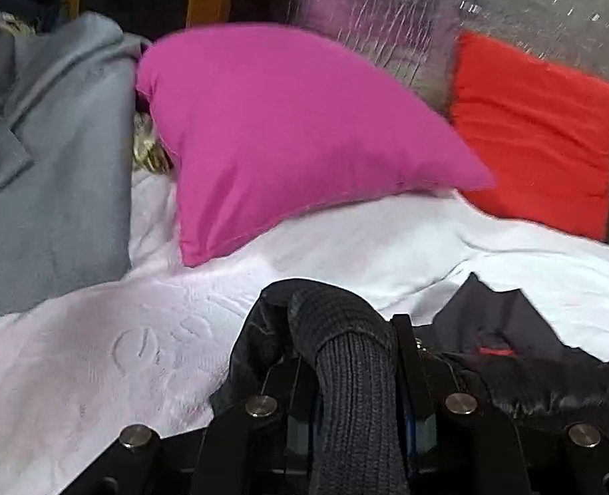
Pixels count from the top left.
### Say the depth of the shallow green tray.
I'd need a view that shows the shallow green tray, and this one doesn't.

### Range to the pink pillow at (287, 125)?
341 mm

### white bedspread visible?
yes

### Please report the distance between the lens and the spot at (515, 211).
620 mm

### Judging from the image, how far is the red cushion at (540, 132) from the spot at (588, 309)?
344 mm

### Range to the spot at (413, 120)?
431 mm

### How far is the grey coat at (27, 171) located from the spot at (508, 463)?
448 mm

